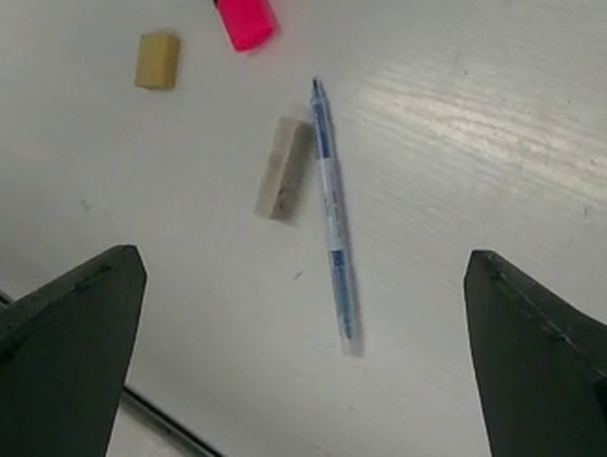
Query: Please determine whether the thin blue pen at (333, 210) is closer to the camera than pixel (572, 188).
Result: no
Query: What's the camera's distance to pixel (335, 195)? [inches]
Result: 14.8 in
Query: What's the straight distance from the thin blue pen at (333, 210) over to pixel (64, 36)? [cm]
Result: 24.4 cm
